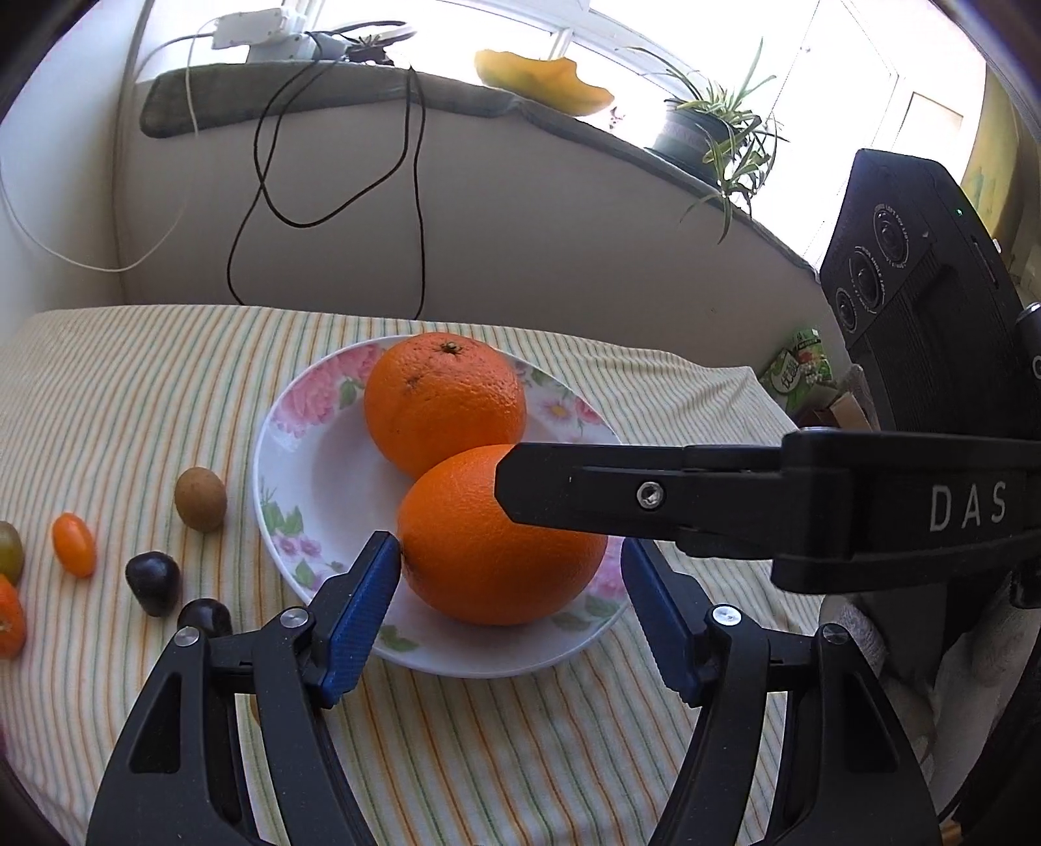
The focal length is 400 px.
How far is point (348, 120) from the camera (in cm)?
27.7
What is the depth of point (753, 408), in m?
0.378
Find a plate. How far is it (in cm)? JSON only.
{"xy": [326, 489], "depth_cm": 15.2}
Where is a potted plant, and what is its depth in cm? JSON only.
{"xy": [710, 136], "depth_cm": 30.8}
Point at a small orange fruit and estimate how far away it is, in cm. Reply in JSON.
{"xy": [475, 565], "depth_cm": 10.6}
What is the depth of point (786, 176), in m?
1.124
